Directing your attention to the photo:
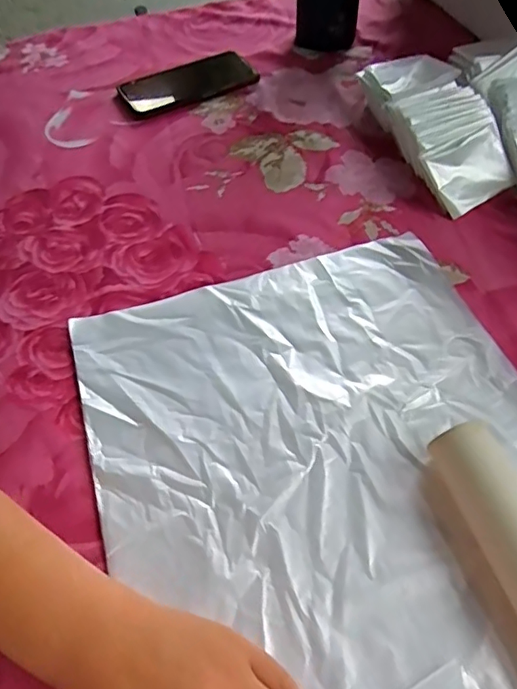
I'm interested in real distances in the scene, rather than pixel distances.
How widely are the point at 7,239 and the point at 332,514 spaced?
383mm

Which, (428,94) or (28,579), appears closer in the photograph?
(28,579)

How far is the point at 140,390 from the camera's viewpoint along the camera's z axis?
388mm

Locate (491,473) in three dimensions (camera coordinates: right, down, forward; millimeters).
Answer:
(136, 75, 315)

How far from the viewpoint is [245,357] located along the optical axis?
403 millimetres

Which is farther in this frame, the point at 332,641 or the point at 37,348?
the point at 37,348

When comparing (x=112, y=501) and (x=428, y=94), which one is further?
(x=428, y=94)

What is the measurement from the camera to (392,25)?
0.676 meters

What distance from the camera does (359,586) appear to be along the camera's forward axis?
0.315 meters

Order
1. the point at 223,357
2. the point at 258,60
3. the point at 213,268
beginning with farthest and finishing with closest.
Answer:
the point at 258,60
the point at 213,268
the point at 223,357

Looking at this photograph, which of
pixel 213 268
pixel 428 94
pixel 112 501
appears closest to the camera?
pixel 112 501

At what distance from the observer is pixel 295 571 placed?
1.052 feet

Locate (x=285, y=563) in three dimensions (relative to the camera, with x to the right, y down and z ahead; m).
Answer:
(0.016, 0.131, 0.323)

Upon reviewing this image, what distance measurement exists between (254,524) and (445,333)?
0.673 feet

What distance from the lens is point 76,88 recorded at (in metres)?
0.606

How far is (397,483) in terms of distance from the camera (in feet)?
1.144

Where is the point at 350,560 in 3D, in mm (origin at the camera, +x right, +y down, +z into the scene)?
(55, 129, 322)

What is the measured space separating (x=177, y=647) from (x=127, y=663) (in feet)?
0.076

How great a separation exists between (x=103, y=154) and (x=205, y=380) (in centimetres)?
29.8

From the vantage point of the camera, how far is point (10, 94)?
23.61 inches

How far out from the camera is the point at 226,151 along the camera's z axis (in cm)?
54.2

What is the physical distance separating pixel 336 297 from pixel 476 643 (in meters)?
0.249

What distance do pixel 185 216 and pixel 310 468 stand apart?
26.7 cm
